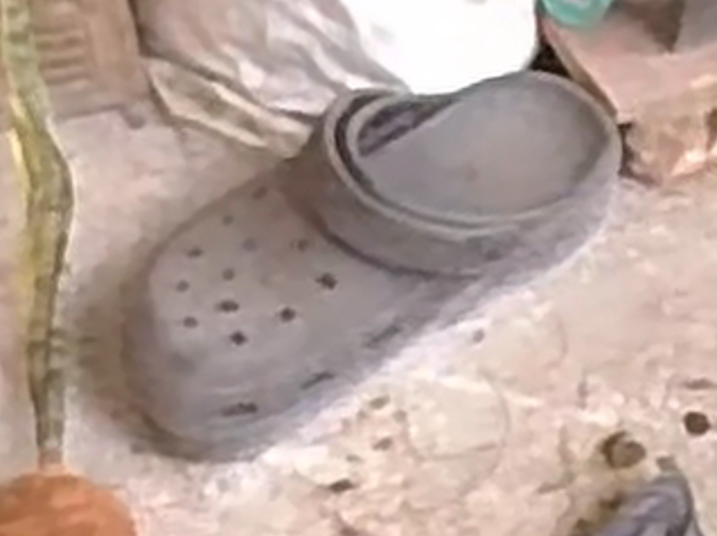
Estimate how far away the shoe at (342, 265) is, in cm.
73.1
